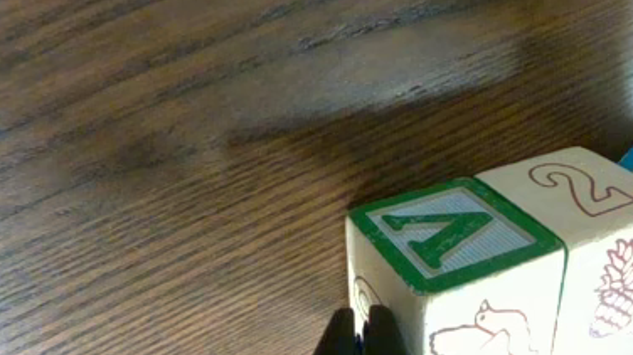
Estimate depth: the spot at pixel (182, 187). Give it in meters. Round it.
Answer: 0.09
Could you estimate how far the spot at pixel (431, 76) is from the camera? Give it in meters. Round it.
Answer: 0.10
Distance of the spot at pixel (191, 310) from the lens? Give it in meters. Round it.
Answer: 0.11
